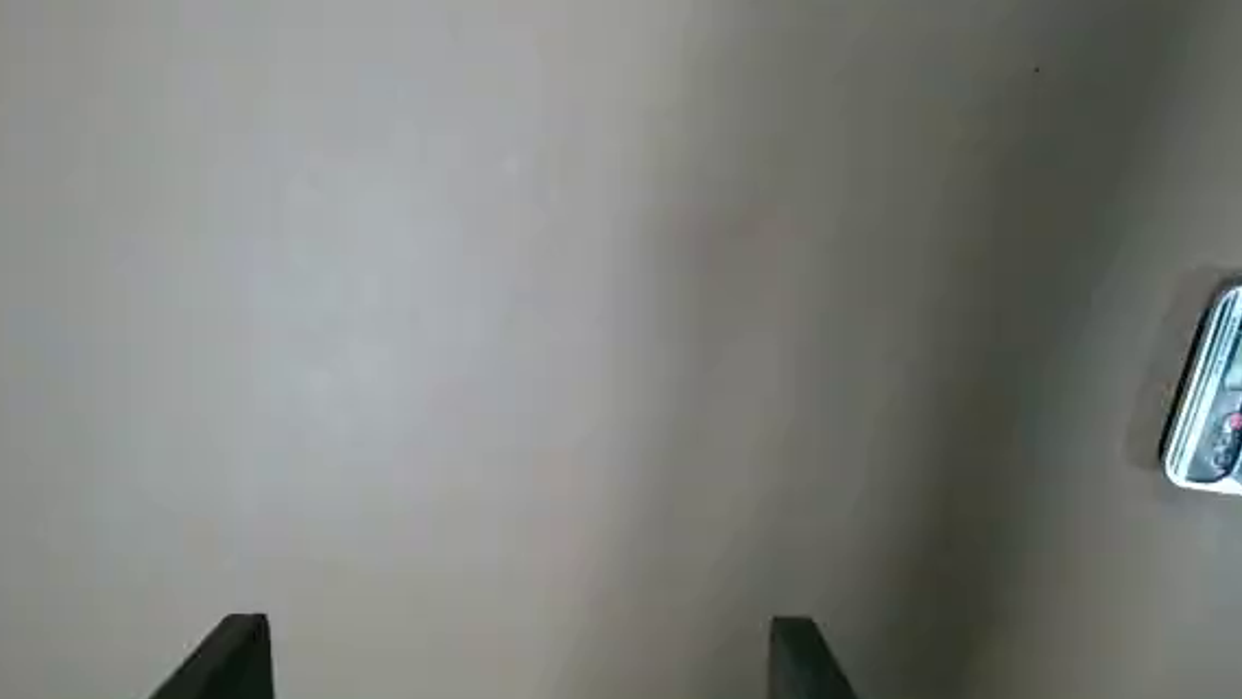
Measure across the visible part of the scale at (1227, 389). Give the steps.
True span ≈ 13.8 cm
Edge pixels: (1211, 302), (1211, 492)
Span in the image = 492 - 302 = 190 px
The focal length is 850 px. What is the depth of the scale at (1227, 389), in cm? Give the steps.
Distance from the camera = focal length · true span / span in the image = 850 · 13.8 / 190 = 61.7 cm
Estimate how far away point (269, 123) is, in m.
0.551
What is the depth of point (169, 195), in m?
0.562
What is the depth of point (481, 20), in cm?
53.7
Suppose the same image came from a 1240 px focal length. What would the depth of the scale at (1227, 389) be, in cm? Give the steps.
Distance from the camera = focal length · true span / span in the image = 1240 · 13.8 / 190 = 90.1 cm
